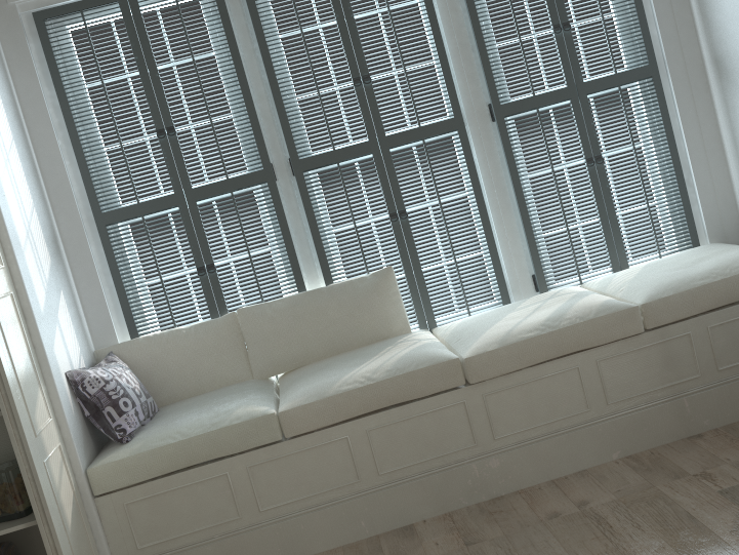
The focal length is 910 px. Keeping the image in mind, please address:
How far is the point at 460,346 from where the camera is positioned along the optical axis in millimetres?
3922

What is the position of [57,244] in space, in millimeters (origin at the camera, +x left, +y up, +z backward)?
(1428, 151, -4178)

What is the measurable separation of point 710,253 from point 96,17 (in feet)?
9.99

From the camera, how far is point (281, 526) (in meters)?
3.73

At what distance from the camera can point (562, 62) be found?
4423 millimetres

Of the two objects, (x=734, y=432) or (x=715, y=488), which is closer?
(x=715, y=488)

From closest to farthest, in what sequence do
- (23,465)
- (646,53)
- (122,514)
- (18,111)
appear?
(23,465)
(122,514)
(18,111)
(646,53)

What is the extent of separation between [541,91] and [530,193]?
1.64 ft

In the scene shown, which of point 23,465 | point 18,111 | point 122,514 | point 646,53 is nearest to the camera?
point 23,465

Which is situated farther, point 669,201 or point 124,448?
point 669,201

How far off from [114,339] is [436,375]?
5.29 feet

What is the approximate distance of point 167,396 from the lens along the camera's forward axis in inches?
167

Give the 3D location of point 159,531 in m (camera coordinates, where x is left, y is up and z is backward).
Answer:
(0.84, -1.02, -3.69)

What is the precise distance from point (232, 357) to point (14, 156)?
130cm

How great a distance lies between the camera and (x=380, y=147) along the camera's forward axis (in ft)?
14.3

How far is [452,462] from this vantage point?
379 centimetres

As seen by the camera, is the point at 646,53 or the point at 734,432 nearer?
the point at 734,432

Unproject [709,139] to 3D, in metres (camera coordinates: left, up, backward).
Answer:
(-1.72, 0.70, -4.56)

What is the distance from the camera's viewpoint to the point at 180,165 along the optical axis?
428 centimetres

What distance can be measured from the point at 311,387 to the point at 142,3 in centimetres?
198

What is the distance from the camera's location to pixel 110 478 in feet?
11.9

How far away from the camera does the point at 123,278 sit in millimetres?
4307

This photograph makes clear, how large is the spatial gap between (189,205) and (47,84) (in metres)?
0.86
